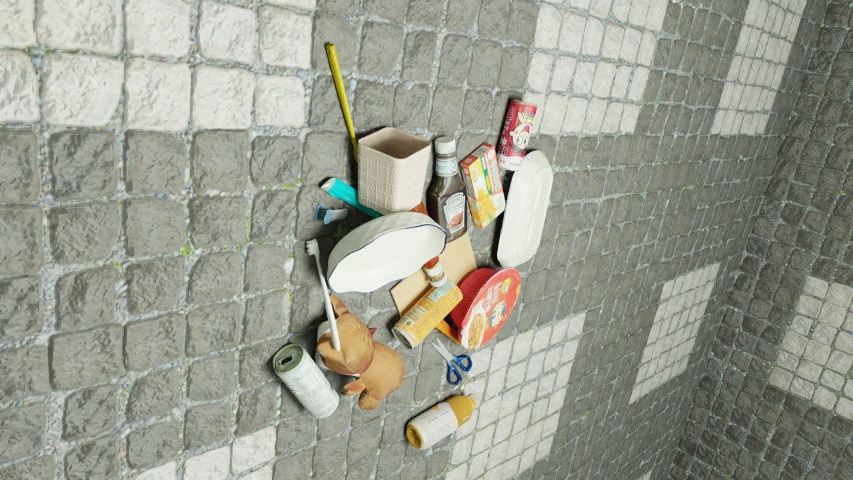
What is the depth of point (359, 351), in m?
0.983
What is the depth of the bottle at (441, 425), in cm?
134.6
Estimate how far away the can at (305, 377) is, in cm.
102.3
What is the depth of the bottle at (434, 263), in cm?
110.7
